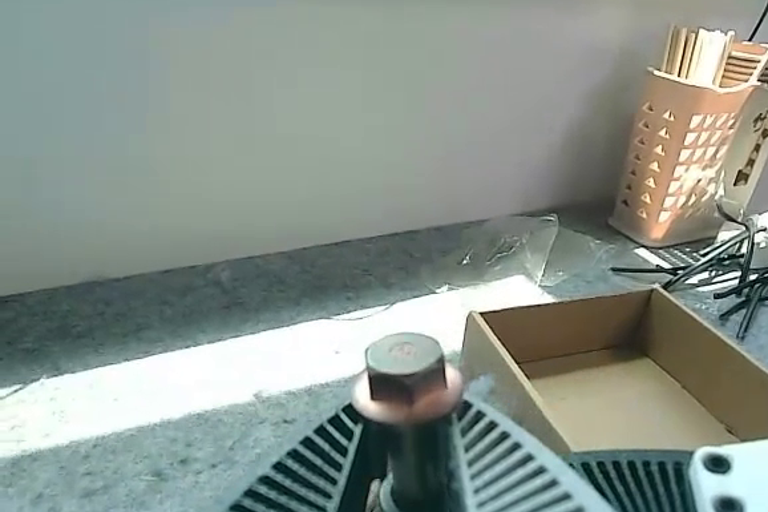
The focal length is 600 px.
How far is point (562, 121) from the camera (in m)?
0.615
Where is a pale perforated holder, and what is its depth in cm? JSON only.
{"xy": [686, 121], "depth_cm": 54.8}
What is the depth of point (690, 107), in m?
0.541
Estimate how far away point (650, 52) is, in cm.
62.2
